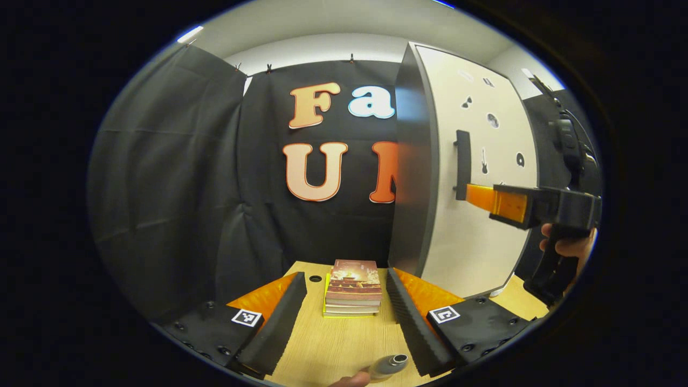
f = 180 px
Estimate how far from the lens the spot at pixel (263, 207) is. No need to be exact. About 89 cm from the camera.
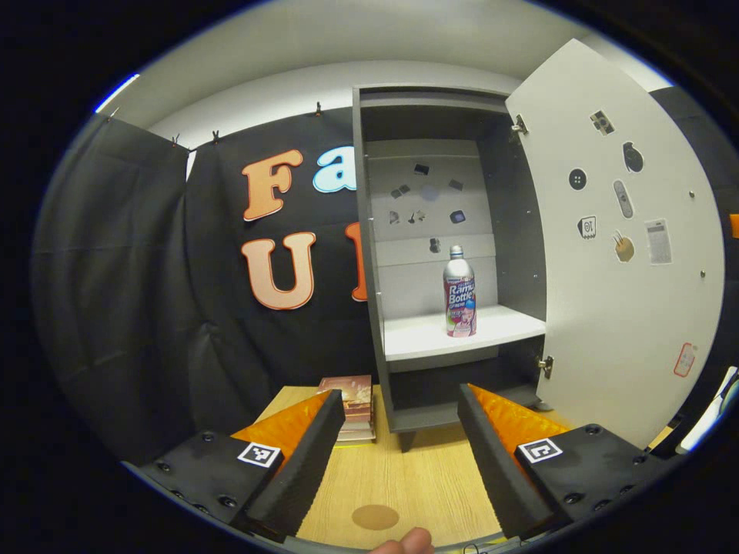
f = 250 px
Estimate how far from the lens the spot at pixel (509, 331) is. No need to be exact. About 45 cm from the camera.
